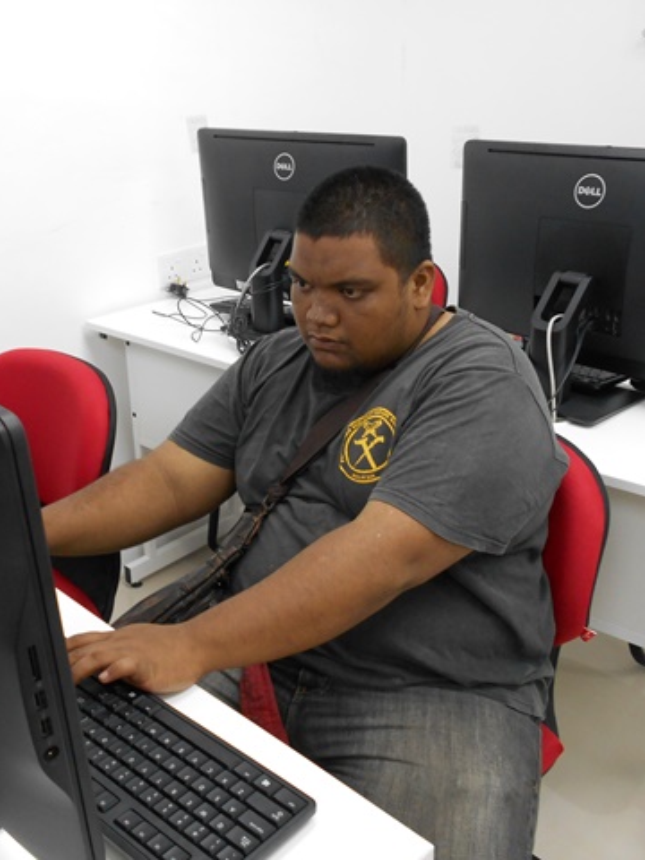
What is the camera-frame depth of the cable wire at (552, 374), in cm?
144.2
